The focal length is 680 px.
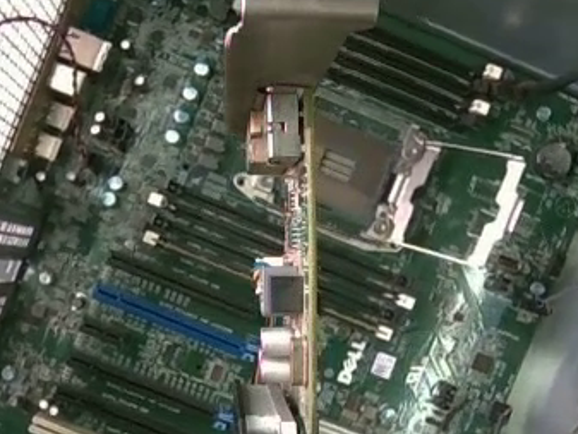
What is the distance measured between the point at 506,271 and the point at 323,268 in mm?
106

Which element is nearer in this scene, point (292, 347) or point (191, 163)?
point (292, 347)

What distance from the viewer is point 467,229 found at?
1.313 feet

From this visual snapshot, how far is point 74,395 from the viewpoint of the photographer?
0.37 m

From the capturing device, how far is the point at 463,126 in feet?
1.31

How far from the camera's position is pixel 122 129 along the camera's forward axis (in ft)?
1.22

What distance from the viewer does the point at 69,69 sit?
1.161ft

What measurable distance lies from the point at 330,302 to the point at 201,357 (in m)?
0.08

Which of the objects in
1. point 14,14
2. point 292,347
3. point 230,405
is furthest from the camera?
point 230,405

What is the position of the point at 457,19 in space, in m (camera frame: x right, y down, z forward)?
(0.091, -0.106, 0.386)

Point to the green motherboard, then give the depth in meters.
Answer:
(132, 206), 0.381 meters

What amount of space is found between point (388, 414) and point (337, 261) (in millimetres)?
93

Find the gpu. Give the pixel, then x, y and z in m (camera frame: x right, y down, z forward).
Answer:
(301, 374), at (0.003, 0.033, 0.141)

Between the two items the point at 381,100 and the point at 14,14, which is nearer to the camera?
the point at 14,14

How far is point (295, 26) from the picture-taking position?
0.12 metres

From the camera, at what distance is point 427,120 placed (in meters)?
0.40

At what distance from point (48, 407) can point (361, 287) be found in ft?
0.62

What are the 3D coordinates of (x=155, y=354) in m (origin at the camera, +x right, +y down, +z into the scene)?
(-0.076, 0.078, 0.376)

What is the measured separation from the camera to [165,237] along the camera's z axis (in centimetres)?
37.6
